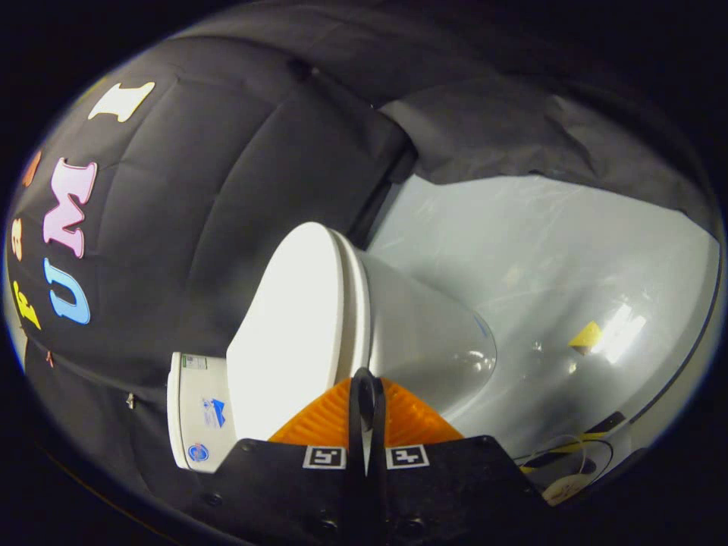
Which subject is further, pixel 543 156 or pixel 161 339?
pixel 161 339

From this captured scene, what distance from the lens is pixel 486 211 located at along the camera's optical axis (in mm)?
483

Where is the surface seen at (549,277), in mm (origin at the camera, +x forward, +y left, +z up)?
(340, -316, -6)

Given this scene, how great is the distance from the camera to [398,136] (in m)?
0.739

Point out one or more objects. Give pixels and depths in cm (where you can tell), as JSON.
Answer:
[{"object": "black-and-yellow striped strip", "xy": [582, 444]}, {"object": "tank", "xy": [195, 409], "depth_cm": 35.0}, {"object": "bowl", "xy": [422, 326]}, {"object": "yellow tape scrap", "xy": [587, 336]}]

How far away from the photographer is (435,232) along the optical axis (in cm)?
57.6

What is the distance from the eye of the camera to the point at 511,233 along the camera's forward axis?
425mm

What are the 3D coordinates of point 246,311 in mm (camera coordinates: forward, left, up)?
(841, 435, -159)

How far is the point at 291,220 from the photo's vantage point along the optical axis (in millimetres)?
730

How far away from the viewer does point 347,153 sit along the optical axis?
0.685m

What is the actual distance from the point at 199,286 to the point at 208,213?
28.8cm

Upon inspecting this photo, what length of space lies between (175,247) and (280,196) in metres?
0.376

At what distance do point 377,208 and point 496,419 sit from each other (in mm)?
771

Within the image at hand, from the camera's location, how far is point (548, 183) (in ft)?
1.231

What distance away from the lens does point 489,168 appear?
0.537 meters

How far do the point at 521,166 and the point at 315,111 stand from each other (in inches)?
22.77

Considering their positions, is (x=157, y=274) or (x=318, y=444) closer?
(x=318, y=444)

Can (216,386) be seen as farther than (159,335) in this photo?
No
